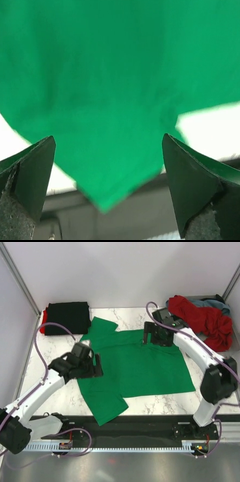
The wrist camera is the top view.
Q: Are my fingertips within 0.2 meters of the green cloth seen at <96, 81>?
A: yes
